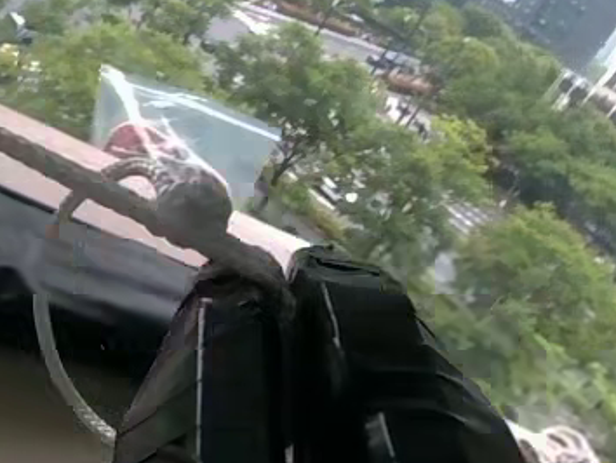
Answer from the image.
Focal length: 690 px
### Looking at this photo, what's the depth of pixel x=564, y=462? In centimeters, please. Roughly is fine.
107cm

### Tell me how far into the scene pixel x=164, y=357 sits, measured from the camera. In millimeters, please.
73mm

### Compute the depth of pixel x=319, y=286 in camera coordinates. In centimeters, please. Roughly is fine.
8cm

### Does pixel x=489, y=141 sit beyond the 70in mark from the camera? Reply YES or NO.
NO

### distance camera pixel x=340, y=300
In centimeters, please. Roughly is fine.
8cm

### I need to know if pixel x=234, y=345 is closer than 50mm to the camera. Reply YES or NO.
NO

